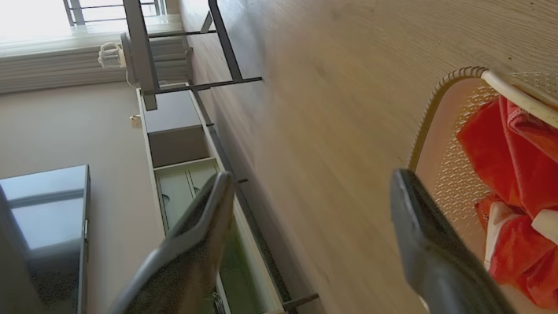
nearest to cam (pixel (58, 38)|pixel (115, 179))	pixel (115, 179)
camera-to-pixel (21, 101) distance (feet)	11
nearer to lens (pixel (23, 71) / pixel (283, 264))	pixel (283, 264)
pixel (293, 53) observed depth (feet)	4
